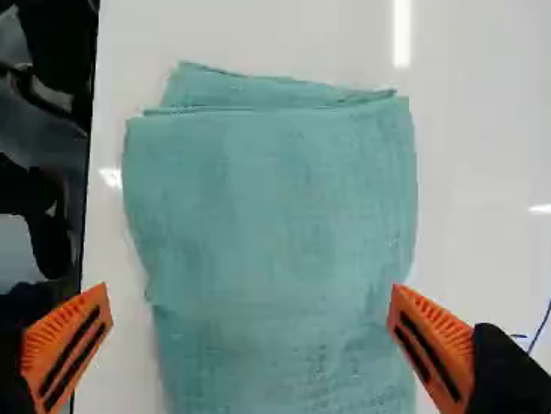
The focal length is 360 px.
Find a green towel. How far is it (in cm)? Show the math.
Pixel: (271, 186)
Opposite edges: (145, 268), (408, 268)
Apparent size = 408 − 145 = 263 px
Physical size ≈ 16.8 cm
Depth = focal length × physical size ÷ apparent size = 360 × 16.8 ÷ 263 = 23.0 cm
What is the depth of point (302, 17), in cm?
25.5
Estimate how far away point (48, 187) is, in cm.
85.9
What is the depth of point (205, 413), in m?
0.215
